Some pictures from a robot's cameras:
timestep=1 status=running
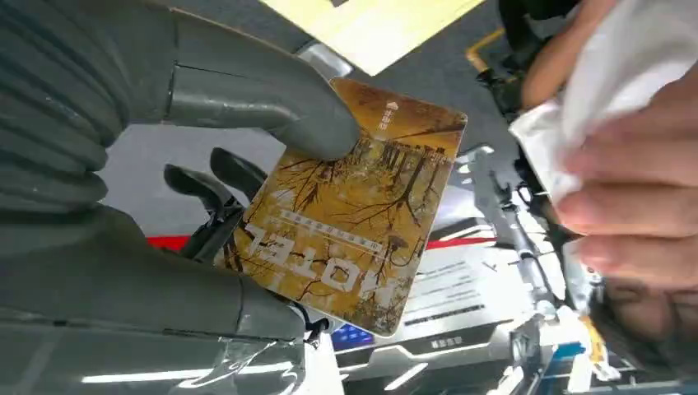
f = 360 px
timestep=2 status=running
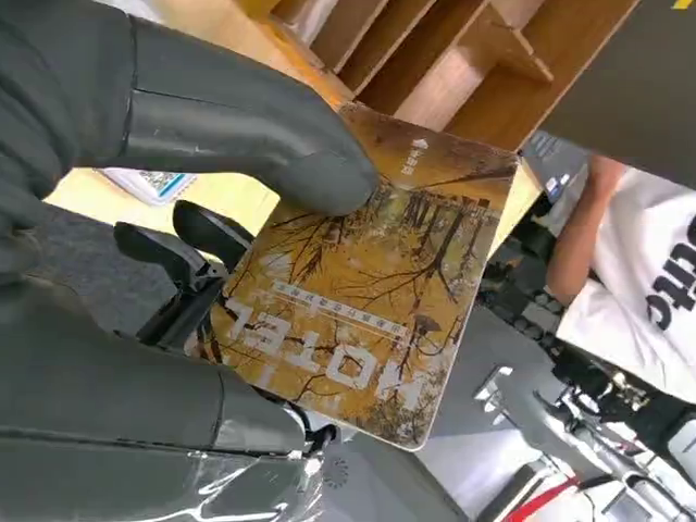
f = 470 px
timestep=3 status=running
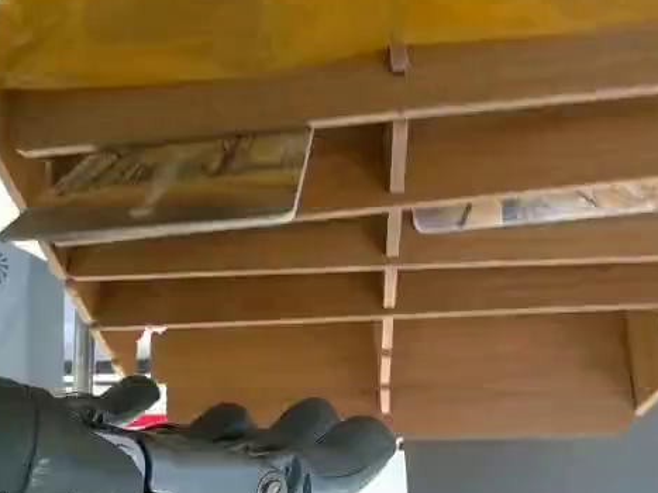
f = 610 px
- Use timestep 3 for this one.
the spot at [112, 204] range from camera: 11 centimetres
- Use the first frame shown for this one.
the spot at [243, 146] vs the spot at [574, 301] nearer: the spot at [574, 301]
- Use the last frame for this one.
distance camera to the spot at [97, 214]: 11 centimetres
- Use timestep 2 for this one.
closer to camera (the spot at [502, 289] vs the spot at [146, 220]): the spot at [146, 220]
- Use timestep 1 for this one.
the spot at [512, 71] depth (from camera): 199 centimetres
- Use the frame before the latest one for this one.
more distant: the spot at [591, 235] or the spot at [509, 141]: the spot at [591, 235]
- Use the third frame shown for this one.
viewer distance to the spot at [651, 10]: 15 centimetres
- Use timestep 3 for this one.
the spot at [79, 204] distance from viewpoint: 11 centimetres
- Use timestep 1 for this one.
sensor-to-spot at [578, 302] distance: 171 centimetres
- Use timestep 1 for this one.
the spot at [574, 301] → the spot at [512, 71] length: 126 centimetres
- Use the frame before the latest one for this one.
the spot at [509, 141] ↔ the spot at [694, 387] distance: 84 centimetres
